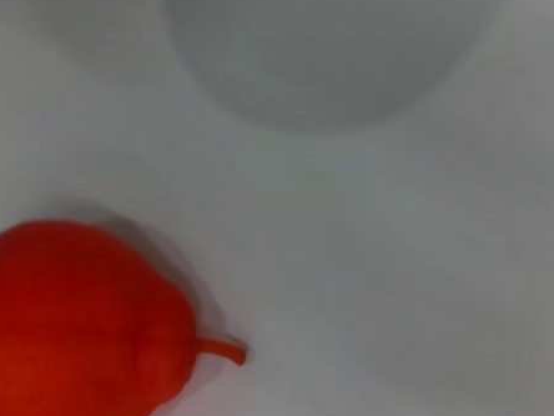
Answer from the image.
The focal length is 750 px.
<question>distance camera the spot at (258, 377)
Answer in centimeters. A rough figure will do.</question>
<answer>26</answer>
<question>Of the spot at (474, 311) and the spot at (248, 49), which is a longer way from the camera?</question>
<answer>spot at (248, 49)</answer>
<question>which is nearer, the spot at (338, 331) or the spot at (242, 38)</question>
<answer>spot at (338, 331)</answer>
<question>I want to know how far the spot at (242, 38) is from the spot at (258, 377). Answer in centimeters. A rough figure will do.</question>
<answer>13</answer>
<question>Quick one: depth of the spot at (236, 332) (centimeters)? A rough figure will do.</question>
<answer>27</answer>
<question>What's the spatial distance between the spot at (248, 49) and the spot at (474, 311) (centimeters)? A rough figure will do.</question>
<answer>13</answer>
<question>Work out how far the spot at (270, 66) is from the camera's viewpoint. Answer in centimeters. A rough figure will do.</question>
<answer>29</answer>
